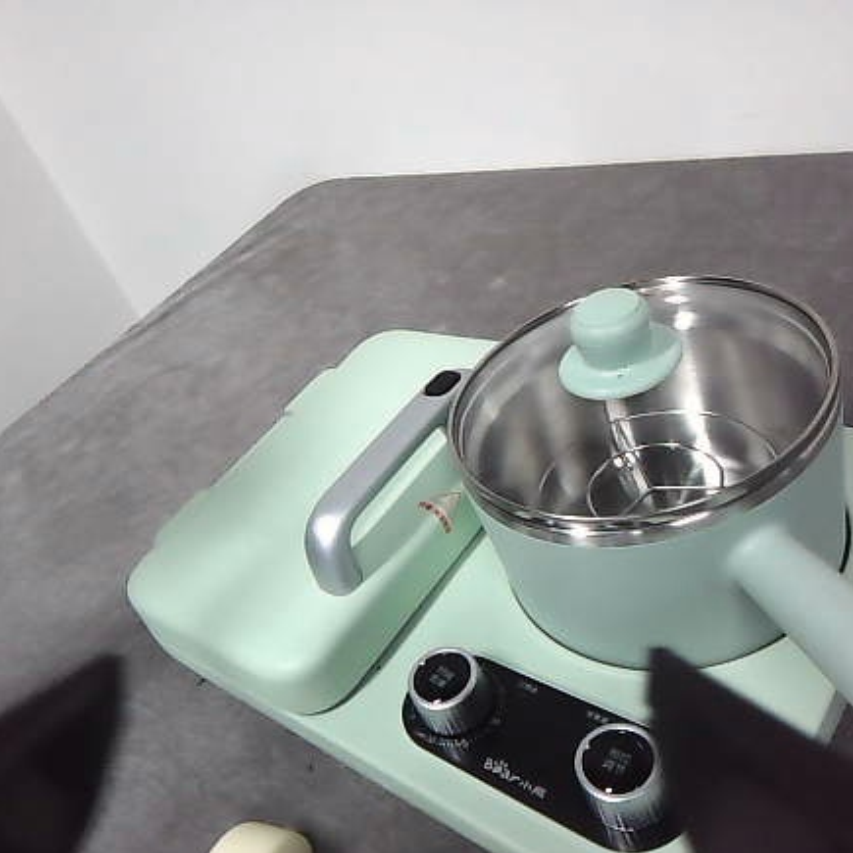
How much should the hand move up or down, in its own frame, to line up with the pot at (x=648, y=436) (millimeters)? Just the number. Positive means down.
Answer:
57
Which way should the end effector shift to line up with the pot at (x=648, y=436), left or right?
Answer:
right
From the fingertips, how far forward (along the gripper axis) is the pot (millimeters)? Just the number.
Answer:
266
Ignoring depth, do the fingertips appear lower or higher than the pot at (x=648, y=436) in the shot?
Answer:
lower
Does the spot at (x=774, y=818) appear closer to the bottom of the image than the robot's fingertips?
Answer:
yes
